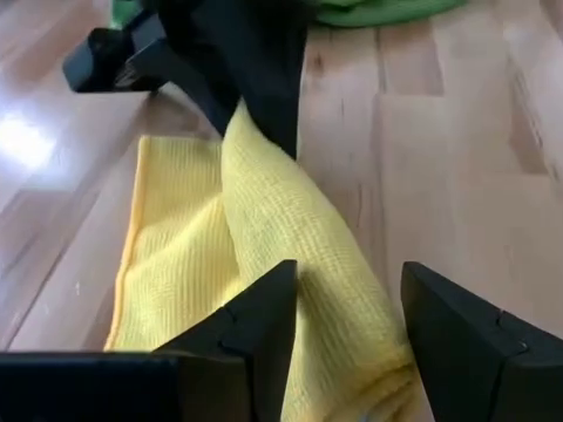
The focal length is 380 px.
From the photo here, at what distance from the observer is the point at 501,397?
0.185 ft

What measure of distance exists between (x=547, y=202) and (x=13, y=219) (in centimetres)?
24.5

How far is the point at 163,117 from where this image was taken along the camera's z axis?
227 mm

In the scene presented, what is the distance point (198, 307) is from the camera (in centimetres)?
14.6

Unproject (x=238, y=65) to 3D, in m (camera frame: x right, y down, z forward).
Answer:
(-0.017, -0.061, 0.162)

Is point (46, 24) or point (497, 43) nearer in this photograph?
point (497, 43)

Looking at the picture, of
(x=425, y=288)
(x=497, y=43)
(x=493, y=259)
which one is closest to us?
(x=425, y=288)

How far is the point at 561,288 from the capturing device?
134 mm

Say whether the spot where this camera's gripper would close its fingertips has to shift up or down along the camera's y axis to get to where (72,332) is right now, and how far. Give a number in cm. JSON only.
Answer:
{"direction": "down", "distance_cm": 2.5}

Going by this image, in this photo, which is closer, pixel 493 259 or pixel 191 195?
pixel 493 259

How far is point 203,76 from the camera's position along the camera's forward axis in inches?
6.92

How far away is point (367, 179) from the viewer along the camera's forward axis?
18.0cm

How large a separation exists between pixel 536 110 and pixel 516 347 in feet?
0.63

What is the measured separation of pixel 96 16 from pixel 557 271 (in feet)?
1.19

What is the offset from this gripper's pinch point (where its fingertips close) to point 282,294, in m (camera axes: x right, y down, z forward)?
(-0.022, -0.002, -0.025)

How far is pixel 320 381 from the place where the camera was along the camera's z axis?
10.4 centimetres

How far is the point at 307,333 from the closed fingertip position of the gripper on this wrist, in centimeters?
2.1

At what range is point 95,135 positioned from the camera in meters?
0.22

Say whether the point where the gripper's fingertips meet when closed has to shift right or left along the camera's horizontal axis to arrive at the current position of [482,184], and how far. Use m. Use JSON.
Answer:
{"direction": "right", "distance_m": 0.073}

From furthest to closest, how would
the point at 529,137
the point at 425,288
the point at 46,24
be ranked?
the point at 46,24
the point at 529,137
the point at 425,288

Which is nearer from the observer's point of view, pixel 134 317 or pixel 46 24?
pixel 134 317

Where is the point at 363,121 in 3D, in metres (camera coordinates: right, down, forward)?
(0.045, -0.050, 0.207)

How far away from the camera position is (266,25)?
16.1cm

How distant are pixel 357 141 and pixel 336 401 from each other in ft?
0.44

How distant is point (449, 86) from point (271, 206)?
0.505 feet

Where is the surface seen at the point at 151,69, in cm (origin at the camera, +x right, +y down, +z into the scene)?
(-5.9, -6.6, 18.3)

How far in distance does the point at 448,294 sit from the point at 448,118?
15.1 cm
